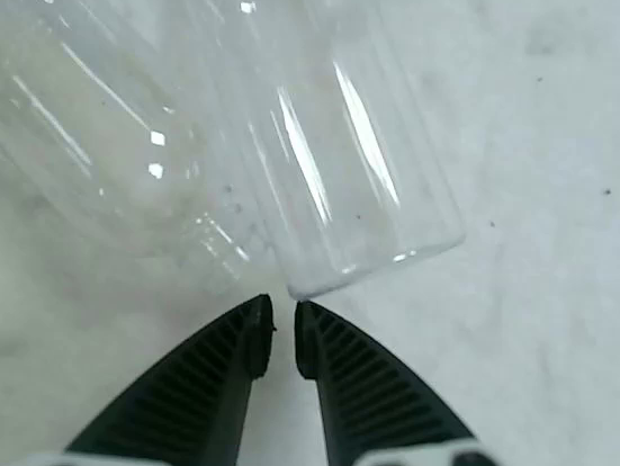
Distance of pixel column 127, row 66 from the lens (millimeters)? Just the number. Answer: 148
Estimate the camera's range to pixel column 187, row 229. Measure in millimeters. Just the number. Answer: 144
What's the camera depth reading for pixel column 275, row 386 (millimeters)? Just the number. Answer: 140
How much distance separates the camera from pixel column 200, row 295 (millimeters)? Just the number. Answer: 143
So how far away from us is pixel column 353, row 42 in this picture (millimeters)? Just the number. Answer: 148
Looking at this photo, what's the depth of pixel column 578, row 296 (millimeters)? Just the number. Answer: 143
